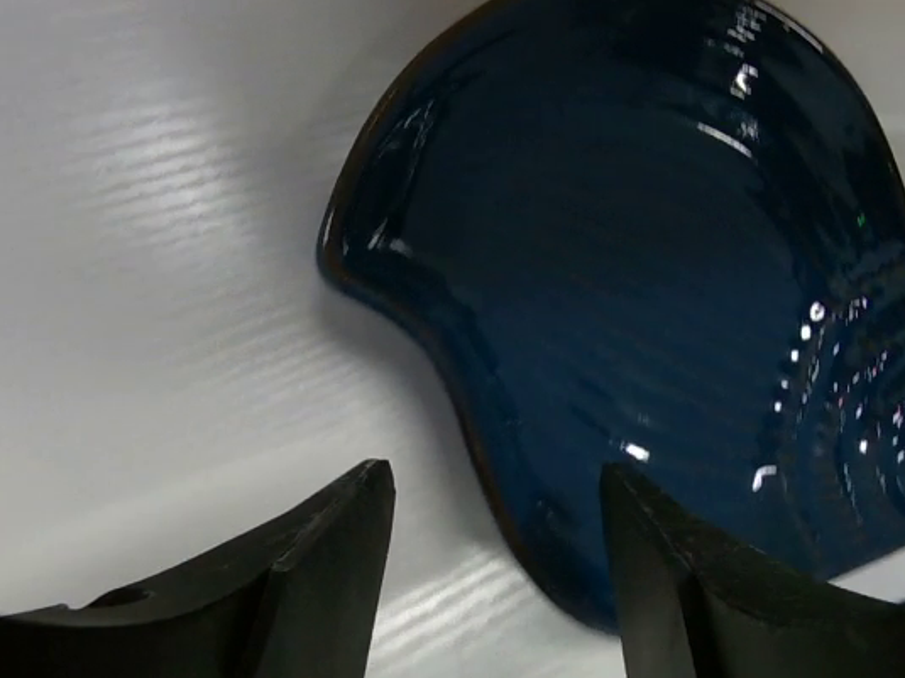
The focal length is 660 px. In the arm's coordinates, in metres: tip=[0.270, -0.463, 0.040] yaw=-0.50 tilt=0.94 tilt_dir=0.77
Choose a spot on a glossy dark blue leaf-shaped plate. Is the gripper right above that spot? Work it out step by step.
Glossy dark blue leaf-shaped plate: at (684, 274)
Where the gripper would land: (469, 466)
Gap right in the picture ≈ 0.061 m
Gap up in the picture ≈ 0.051 m
Picture right, in the arm's axes = (cos(yaw), sin(yaw)) = (cos(-0.50), sin(-0.50)) = (0.878, -0.479)
Picture up, in the arm's axes = (-sin(yaw), cos(yaw)) = (0.479, 0.878)
Move = gap right · picture right + gap up · picture up = 0.061 · (0.878, -0.479) + 0.051 · (0.479, 0.878) = (0.078, 0.016) m
Target = tip + move = (0.270, -0.463) + (0.078, 0.016) = (0.348, -0.447) m
Distance to move = √(0.078² + 0.016²) = 0.080 m
Lined up (within 0.02 m)? 0.080 ≥ 0.02, so no
